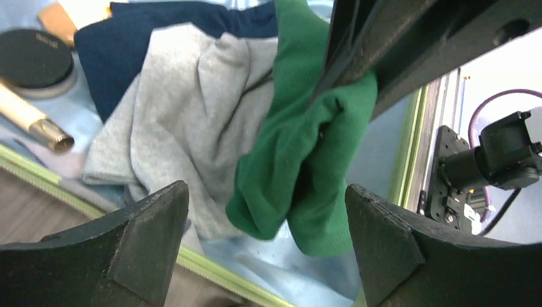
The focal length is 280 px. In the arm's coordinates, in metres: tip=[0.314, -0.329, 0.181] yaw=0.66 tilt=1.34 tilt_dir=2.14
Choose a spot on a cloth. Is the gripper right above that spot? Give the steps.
Cloth: pixel (290, 173)
Spot straight below the gripper: (266, 188)
Gap right in the picture ≈ 0.006 m
Gap up in the picture ≈ 0.003 m
Picture right, in the arm's axes = (cos(yaw), sin(yaw)) = (cos(0.66), sin(0.66)) = (0.790, 0.613)
Picture up, in the arm's axes = (-sin(yaw), cos(yaw)) = (-0.613, 0.790)
Move = gap right × picture right + gap up × picture up = 0.006 × (0.790, 0.613) + 0.003 × (-0.613, 0.790) = (0.003, 0.006) m
Goal = tip + move = (0.314, -0.329) + (0.003, 0.006) = (0.317, -0.323) m
Distance to move = √(0.003² + 0.006²) = 0.007 m
Lined up (within 0.02 m)? 0.007 < 0.02, so yes
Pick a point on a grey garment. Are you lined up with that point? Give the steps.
Grey garment: pixel (178, 133)
Spot straight below the gripper: (266, 188)
Gap right in the picture ≈ -0.049 m
Gap up in the picture ≈ 0.081 m
Picture right, in the arm's axes = (cos(yaw), sin(yaw)) = (cos(0.66), sin(0.66)) = (0.790, 0.613)
Picture up, in the arm's axes = (-sin(yaw), cos(yaw)) = (-0.613, 0.790)
Move = gap right × picture right + gap up × picture up = -0.049 × (0.790, 0.613) + 0.081 × (-0.613, 0.790) = (-0.088, 0.034) m
Goal = tip + move = (0.314, -0.329) + (-0.088, 0.034) = (0.226, -0.295) m
Distance to move = √((-0.088)² + 0.034²) = 0.094 m
Lined up (within 0.02 m)? 0.094 ≥ 0.02, so no
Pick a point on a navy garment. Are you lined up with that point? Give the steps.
Navy garment: pixel (112, 41)
Spot straight below the gripper: (266, 188)
Gap right in the picture ≈ -0.121 m
Gap up in the picture ≈ 0.159 m
Picture right, in the arm's axes = (cos(yaw), sin(yaw)) = (cos(0.66), sin(0.66)) = (0.790, 0.613)
Picture up, in the arm's axes = (-sin(yaw), cos(yaw)) = (-0.613, 0.790)
Move = gap right × picture right + gap up × picture up = -0.121 × (0.790, 0.613) + 0.159 × (-0.613, 0.790) = (-0.193, 0.051) m
Goal = tip + move = (0.314, -0.329) + (-0.193, 0.051) = (0.121, -0.278) m
Distance to move = √((-0.193)² + 0.051²) = 0.200 m
Lined up (within 0.02 m)? 0.200 ≥ 0.02, so no
